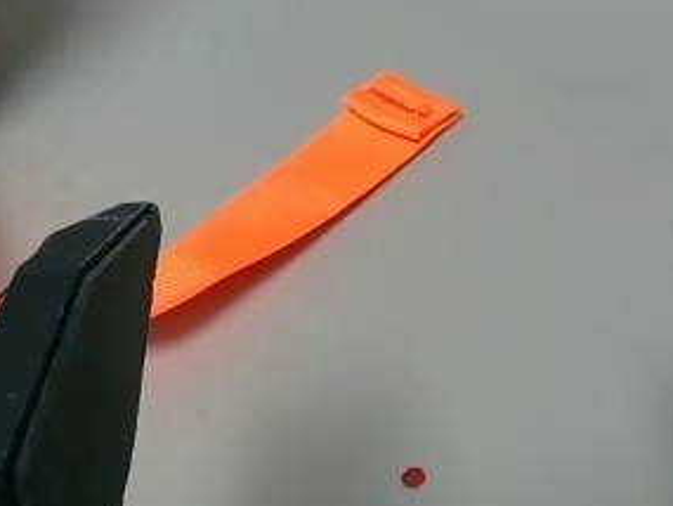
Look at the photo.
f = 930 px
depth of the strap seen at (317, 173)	22.5 centimetres
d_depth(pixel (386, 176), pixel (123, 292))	11.0 centimetres
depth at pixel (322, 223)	21.6 centimetres
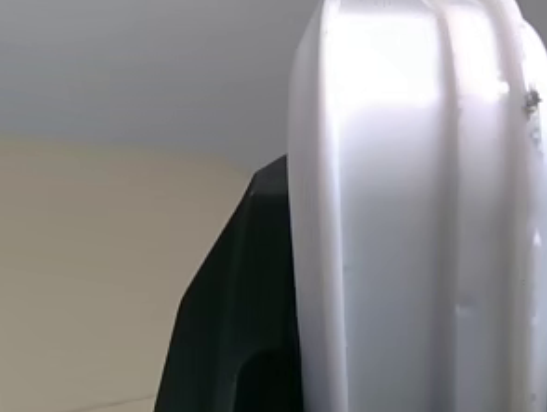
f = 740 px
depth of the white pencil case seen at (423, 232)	7.5 centimetres
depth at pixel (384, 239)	7.6 centimetres
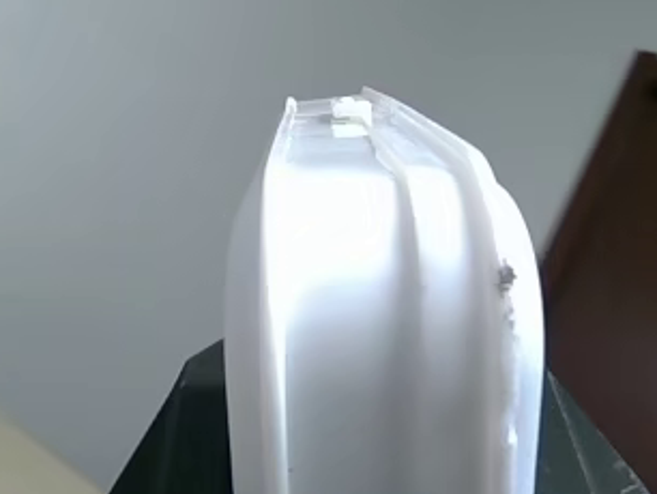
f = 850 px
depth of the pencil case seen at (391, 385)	7.5 centimetres
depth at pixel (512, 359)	7.5 centimetres
